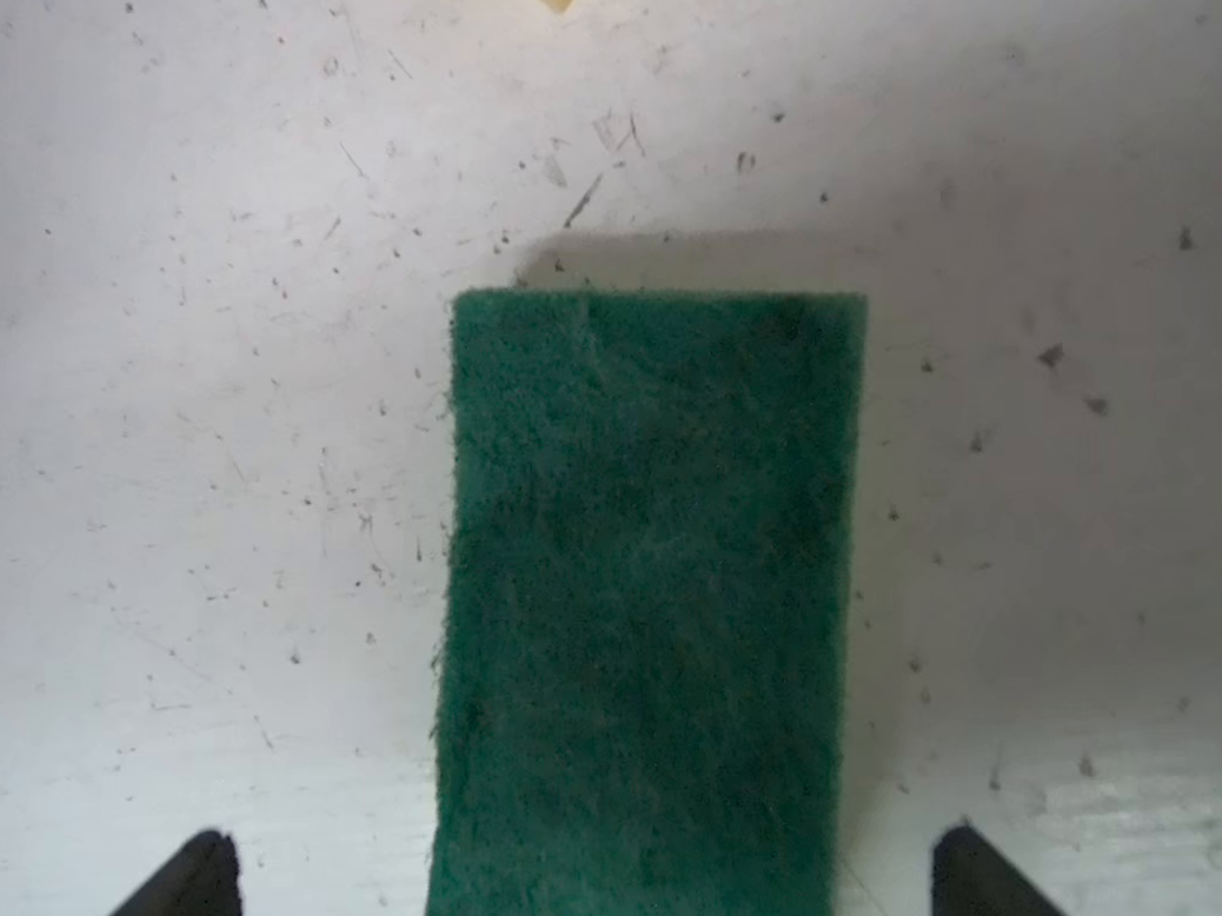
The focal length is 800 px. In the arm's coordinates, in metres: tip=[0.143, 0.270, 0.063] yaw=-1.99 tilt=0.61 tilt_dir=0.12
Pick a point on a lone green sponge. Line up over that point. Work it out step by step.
Lone green sponge: pixel (642, 676)
Where the gripper would land: (653, 760)
Gap right in the image: about -0.001 m
Gap up in the image: about 0.013 m
Image right, in the arm's axes = (cos(yaw), sin(yaw)) = (cos(-1.99), sin(-1.99)) = (-0.407, -0.913)
Image up, in the arm's axes = (-sin(yaw), cos(yaw)) = (0.913, -0.407)
Move = gap right * image right + gap up * image up = -0.001 * (-0.407, -0.913) + 0.013 * (0.913, -0.407) = (0.012, -0.004) m
Goal = tip + move = (0.143, 0.270) + (0.012, -0.004) = (0.155, 0.266) m
Length of the move = sqrt(0.012^2 + (-0.004)^2) = 0.013 m
Already lined up (within 0.02 m)? 0.013 < 0.02, so yes
